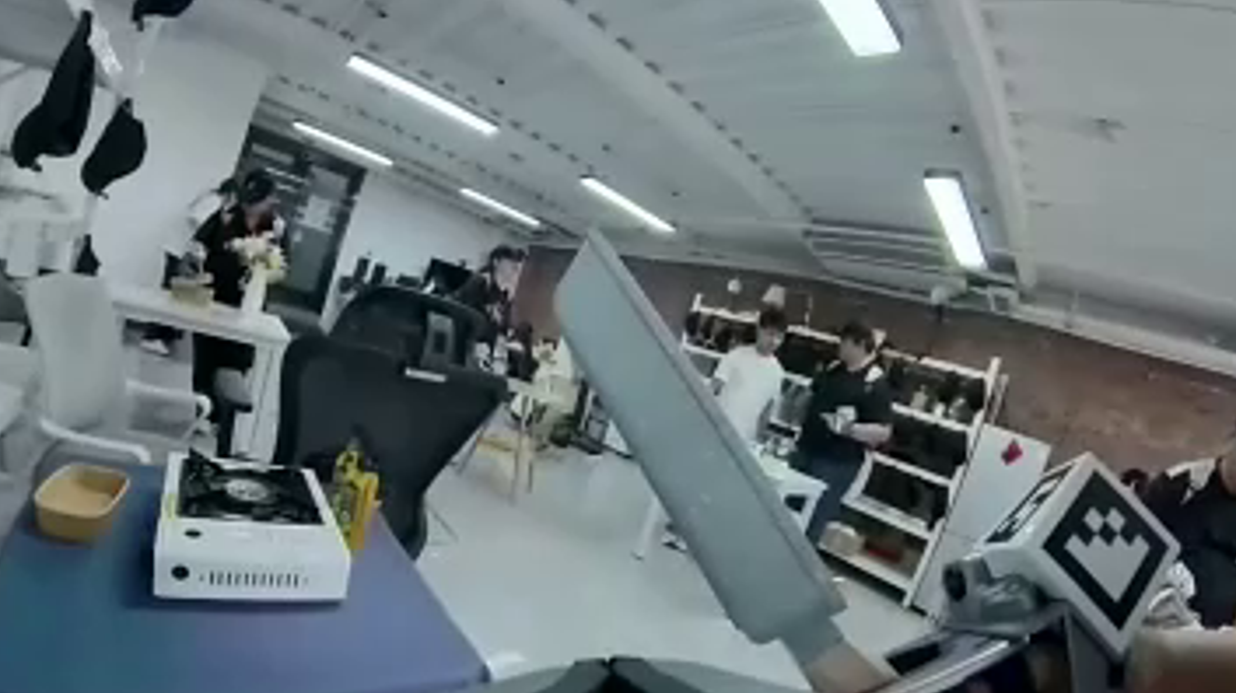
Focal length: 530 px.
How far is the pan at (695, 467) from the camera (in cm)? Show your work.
Actual size ≈ 3.9 cm
Edges: (666, 510), (753, 452)
Apparent size = √((753 - 666)² + (510 - 452)²) = 105 px
Distance = focal length · actual size / apparent size = 530 · 3.9 / 105 = 19.7 cm
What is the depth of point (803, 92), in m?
2.684
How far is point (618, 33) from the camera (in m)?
2.712
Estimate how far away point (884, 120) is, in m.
2.604
